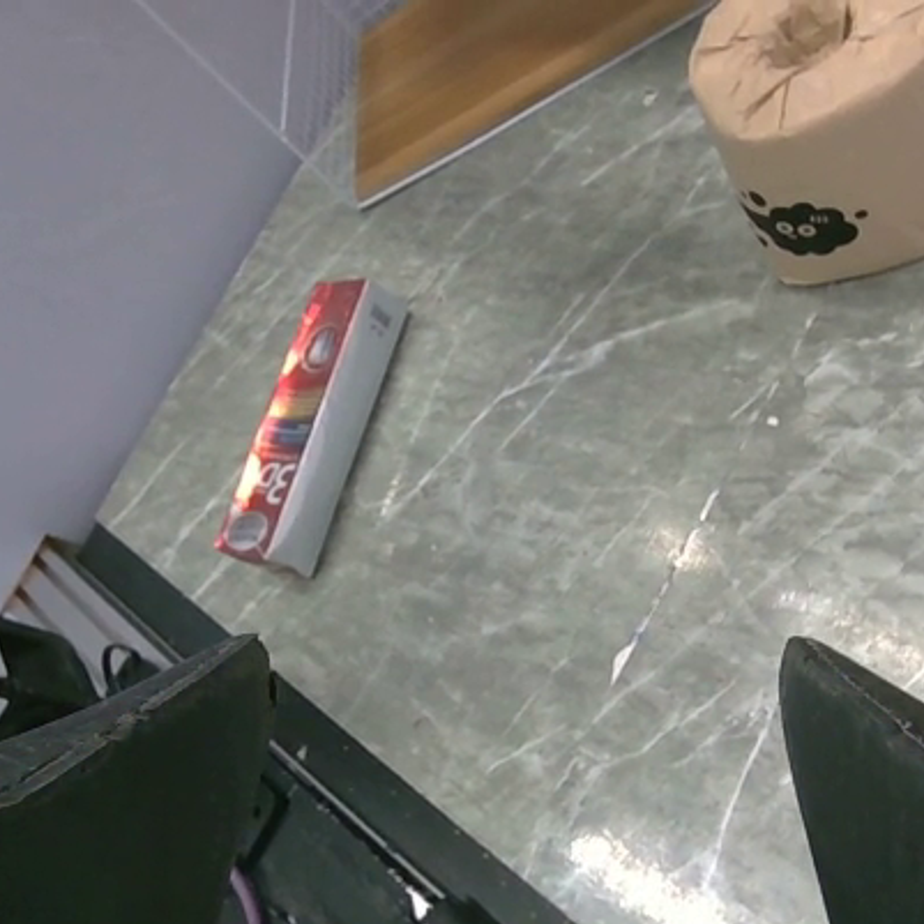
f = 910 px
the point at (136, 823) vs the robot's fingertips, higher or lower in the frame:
lower
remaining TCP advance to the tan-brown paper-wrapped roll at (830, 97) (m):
0.285
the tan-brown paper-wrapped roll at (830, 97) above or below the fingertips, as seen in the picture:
above
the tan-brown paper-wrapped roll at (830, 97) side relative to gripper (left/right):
right
